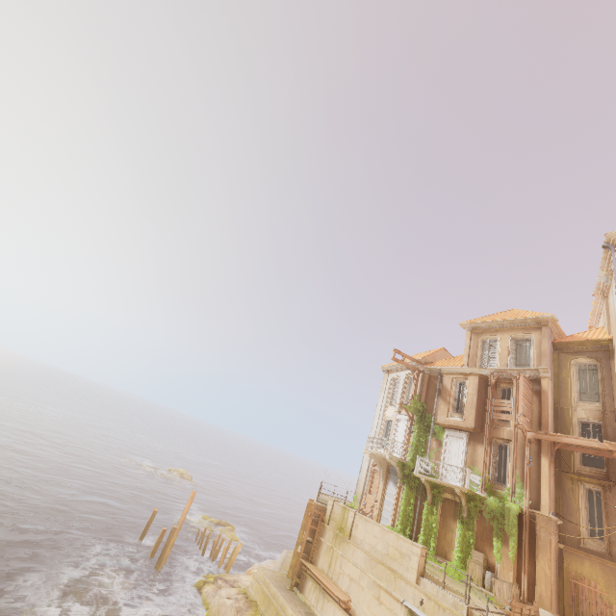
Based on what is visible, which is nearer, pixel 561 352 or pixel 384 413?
pixel 561 352

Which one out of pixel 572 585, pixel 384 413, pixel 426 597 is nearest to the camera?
pixel 426 597

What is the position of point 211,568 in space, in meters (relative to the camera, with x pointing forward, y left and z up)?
(26.98, 8.47, -22.81)

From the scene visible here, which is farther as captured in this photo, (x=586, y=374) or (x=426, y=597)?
(x=586, y=374)

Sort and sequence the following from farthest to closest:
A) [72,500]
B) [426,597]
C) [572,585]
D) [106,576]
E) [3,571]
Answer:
[72,500] → [106,576] → [3,571] → [572,585] → [426,597]

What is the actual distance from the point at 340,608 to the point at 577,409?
729 inches

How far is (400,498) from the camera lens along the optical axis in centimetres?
2238

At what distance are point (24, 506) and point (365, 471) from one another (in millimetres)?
29958

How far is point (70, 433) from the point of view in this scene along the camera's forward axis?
6400 cm

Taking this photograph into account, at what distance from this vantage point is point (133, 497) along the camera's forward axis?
39531mm

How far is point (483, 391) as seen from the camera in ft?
73.1

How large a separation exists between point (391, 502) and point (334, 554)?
247 inches

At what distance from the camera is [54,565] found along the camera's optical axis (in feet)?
67.5

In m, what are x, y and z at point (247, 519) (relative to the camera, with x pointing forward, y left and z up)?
(48.91, 9.55, -33.55)

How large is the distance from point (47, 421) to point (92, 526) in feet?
183

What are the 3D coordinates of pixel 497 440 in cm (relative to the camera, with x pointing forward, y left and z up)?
(2045, -1256, -879)

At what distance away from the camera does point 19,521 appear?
24328mm

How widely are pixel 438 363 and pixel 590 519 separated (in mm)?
12253

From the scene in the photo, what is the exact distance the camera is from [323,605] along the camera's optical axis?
58.7 ft

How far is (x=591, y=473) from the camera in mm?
17703

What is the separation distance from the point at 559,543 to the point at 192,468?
3063 inches

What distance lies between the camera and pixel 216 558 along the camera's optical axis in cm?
2784

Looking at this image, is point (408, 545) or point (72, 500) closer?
point (408, 545)
